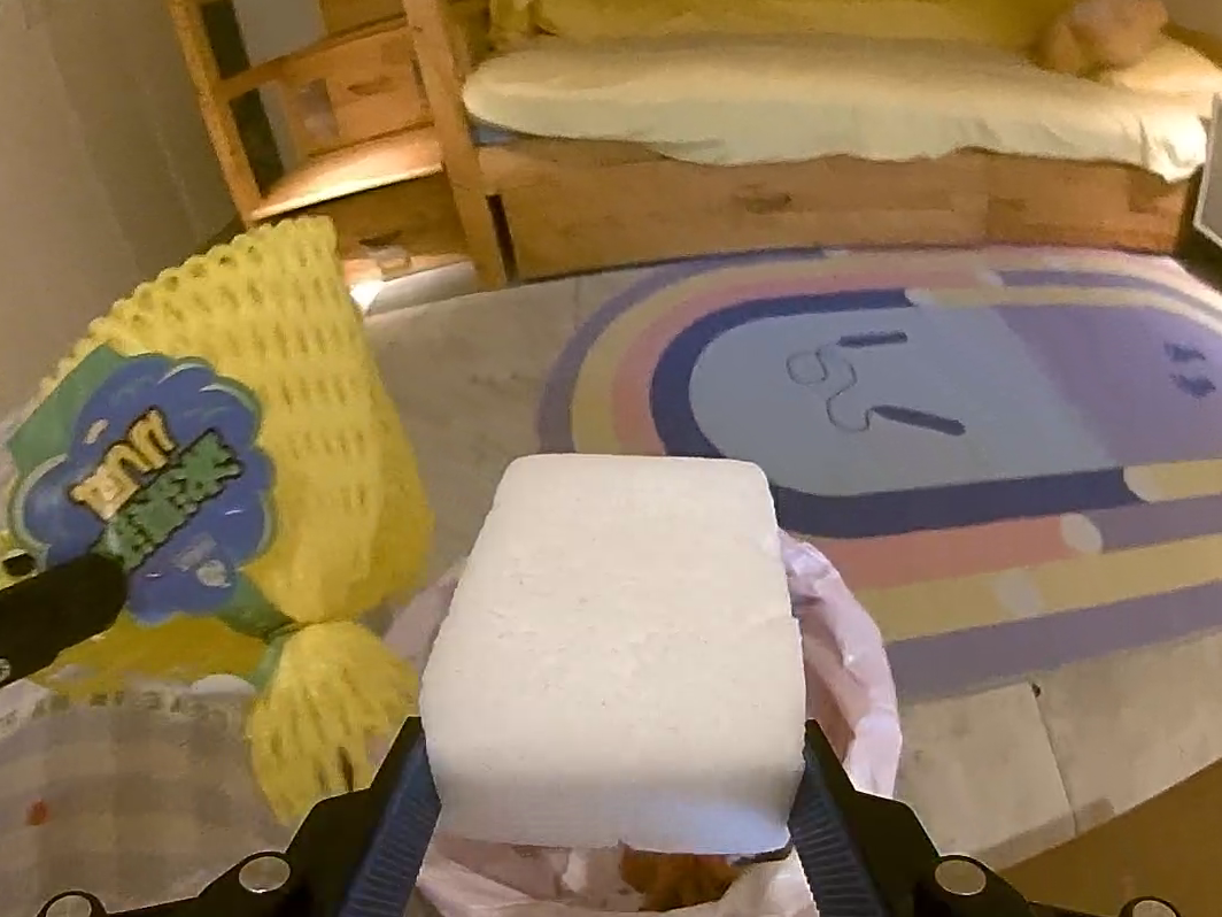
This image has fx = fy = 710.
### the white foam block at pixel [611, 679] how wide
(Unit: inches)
about 2.5 in

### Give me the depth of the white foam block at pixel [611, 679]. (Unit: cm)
about 11.6 cm

